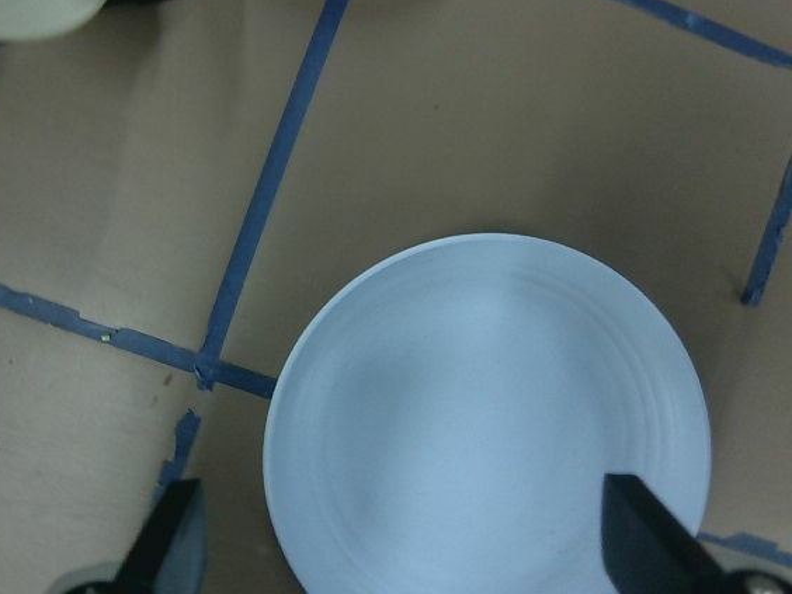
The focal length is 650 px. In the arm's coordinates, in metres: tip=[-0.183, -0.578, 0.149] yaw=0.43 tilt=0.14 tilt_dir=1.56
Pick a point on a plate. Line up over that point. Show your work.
Plate: at (457, 405)
Going straight down, the gripper lands at: (354, 388)
Gap right in the image: about 0.050 m
Gap up in the image: about -0.010 m
Image right, in the arm's axes = (cos(yaw), sin(yaw)) = (cos(0.43), sin(0.43)) = (0.909, 0.417)
Image up, in the arm's axes = (-sin(yaw), cos(yaw)) = (-0.417, 0.909)
Move = gap right * image right + gap up * image up = 0.050 * (0.909, 0.417) + (-0.010) * (-0.417, 0.909) = (0.050, 0.012) m
New position = tip + move = (-0.183, -0.578) + (0.050, 0.012) = (-0.133, -0.566) m
Length of the move = sqrt(0.050^2 + 0.012^2) = 0.051 m
Lined up before the move (within 0.02 m)? 0.051 >= 0.02, so no
